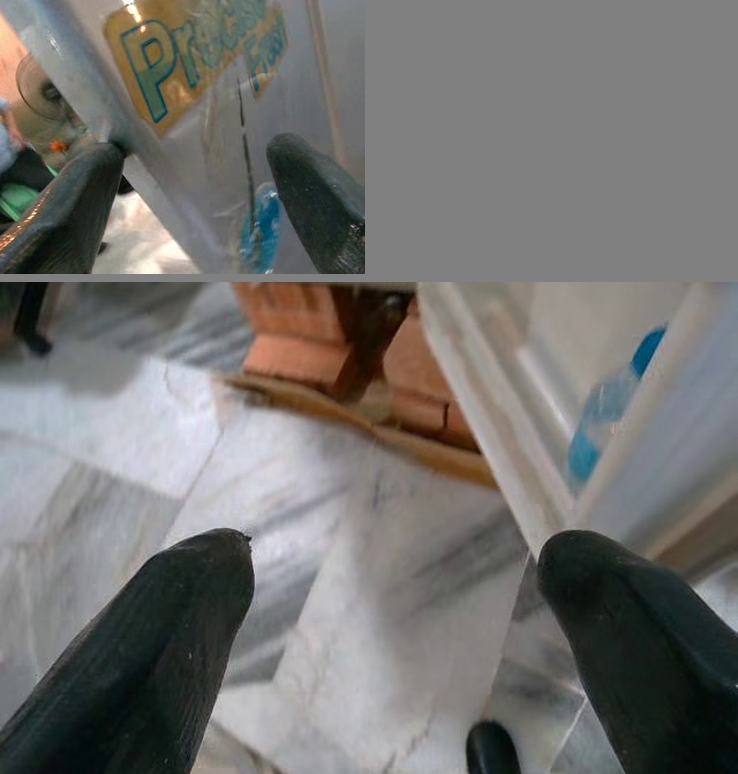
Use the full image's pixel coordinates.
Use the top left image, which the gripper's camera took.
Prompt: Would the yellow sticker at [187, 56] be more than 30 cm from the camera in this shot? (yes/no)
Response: no

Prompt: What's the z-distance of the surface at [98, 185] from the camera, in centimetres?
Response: approx. 7.5 cm

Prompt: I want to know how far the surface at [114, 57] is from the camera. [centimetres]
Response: approx. 8.1 cm

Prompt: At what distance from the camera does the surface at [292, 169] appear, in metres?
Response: approx. 0.080 m

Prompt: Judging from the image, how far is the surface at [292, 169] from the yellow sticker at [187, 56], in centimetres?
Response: approx. 6.4 cm

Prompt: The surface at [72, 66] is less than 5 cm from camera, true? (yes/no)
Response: no

